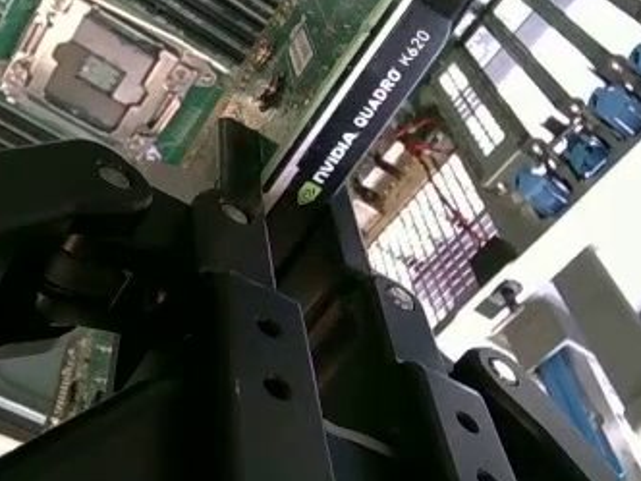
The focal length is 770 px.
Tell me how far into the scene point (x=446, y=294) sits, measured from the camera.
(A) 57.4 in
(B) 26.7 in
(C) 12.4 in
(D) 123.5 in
(C) 12.4 in
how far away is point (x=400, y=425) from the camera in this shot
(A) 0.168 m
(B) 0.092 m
(B) 0.092 m
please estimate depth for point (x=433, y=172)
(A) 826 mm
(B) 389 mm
(B) 389 mm
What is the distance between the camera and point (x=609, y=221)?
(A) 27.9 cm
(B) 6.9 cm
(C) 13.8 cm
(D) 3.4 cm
(A) 27.9 cm
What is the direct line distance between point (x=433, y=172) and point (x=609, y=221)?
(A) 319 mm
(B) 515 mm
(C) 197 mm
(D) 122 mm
(D) 122 mm
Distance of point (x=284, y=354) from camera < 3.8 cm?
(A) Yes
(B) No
(B) No
